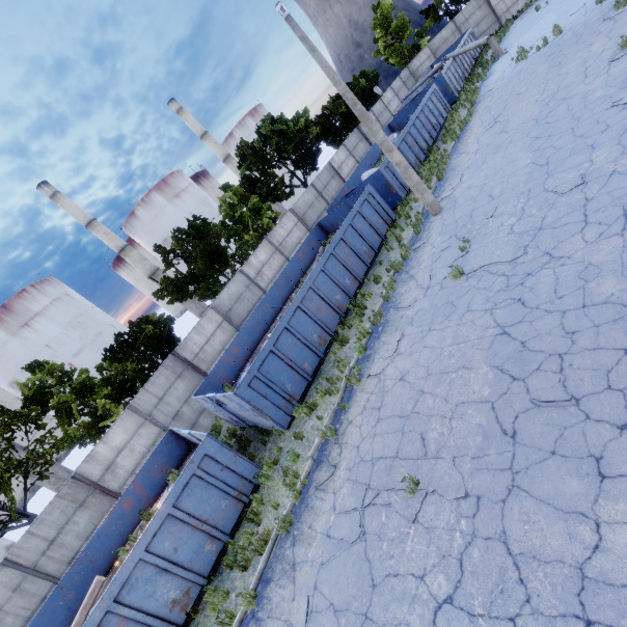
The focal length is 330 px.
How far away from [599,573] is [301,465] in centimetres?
657

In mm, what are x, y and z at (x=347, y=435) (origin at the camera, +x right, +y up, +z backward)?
(876, -3136, -8492)

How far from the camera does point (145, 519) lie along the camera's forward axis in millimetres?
10830

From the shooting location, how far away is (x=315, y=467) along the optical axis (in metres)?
8.58

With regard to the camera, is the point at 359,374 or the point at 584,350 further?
the point at 359,374

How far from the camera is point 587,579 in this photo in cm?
372

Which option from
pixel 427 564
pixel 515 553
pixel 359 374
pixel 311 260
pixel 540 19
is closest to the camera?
pixel 515 553

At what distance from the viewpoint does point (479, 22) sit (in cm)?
3108

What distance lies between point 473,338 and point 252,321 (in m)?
10.3

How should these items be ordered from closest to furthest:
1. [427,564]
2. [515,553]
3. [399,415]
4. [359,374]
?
[515,553]
[427,564]
[399,415]
[359,374]

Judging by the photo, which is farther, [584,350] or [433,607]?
[584,350]

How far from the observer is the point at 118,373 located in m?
19.5

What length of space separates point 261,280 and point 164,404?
8285mm

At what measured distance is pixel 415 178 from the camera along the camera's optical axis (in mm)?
12907

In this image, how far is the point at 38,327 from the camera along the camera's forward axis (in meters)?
36.7

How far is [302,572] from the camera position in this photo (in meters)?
6.68

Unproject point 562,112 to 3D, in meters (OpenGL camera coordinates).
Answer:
(8.76, 7.07, -11.56)

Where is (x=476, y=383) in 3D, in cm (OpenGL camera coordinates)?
(331, -141, -662)

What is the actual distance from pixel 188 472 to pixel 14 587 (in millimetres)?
8711

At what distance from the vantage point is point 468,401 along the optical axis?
255 inches

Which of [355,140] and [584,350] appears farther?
[355,140]

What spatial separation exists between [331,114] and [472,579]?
3558cm

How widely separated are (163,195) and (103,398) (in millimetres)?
36382
